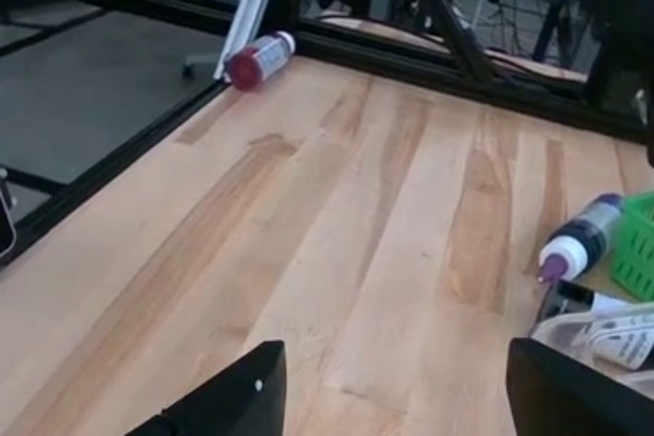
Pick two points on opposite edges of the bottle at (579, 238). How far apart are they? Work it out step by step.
Actual size ≈ 3.2 cm
Endpoints: (566, 222), (598, 260)
Size in pixels = √((598 - 566)² + (260 - 222)²) = 50 px
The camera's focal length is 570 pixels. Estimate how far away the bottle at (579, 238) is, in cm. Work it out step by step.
Distance = focal length · actual size / size in pixels = 570 · 3.2 / 50 = 36.5 cm
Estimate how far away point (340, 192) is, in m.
0.43
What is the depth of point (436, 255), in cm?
38.5
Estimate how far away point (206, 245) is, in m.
0.36
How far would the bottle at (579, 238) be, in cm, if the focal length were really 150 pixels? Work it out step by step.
Distance = focal length · actual size / size in pixels = 150 · 3.2 / 50 = 9.6 cm
